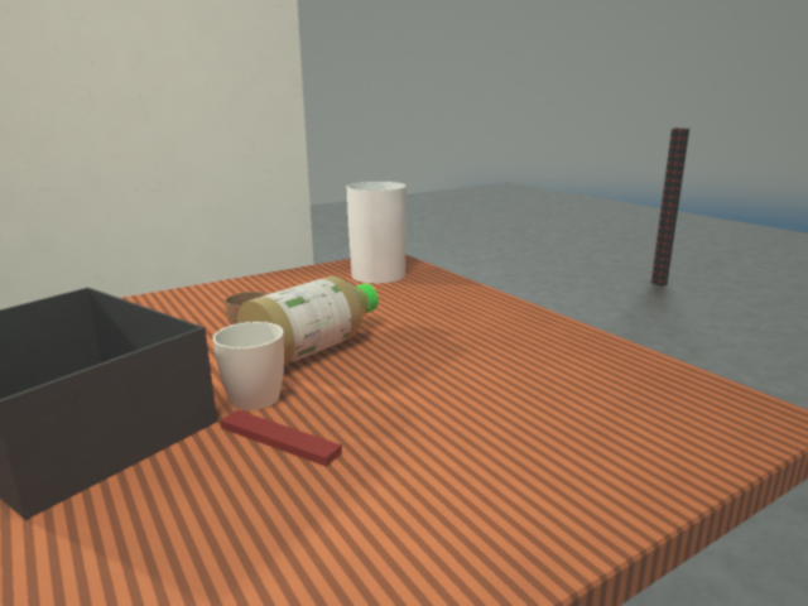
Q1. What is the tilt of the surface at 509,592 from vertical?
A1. 90 degrees.

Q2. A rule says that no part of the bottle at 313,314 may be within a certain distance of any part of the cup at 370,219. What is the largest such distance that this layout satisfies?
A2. 142 millimetres.

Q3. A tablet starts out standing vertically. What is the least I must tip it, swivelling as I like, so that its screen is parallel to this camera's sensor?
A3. 20 degrees.

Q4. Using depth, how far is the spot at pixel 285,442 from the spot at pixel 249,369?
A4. 70 millimetres.

